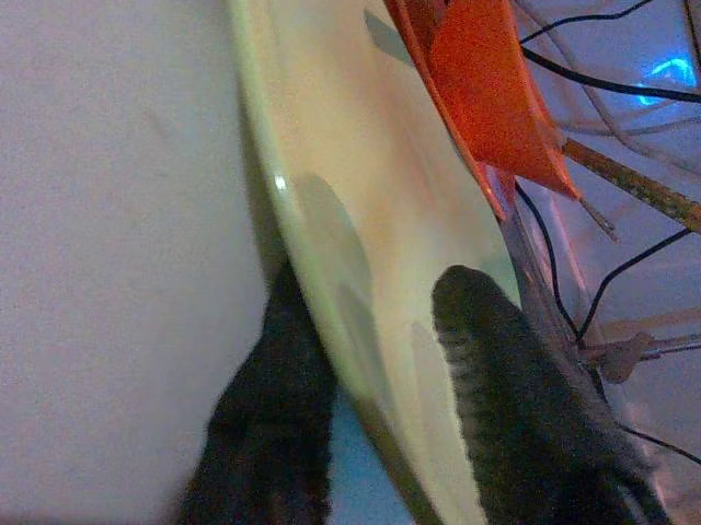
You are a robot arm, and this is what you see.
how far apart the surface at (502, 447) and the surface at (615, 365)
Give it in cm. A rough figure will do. 52 cm
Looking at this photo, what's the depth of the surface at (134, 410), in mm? 62 mm
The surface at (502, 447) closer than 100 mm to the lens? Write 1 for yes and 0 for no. 1
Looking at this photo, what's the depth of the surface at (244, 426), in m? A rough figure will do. 0.06 m
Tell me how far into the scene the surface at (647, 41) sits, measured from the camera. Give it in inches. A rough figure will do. 15 in
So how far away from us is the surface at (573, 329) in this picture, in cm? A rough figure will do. 55 cm
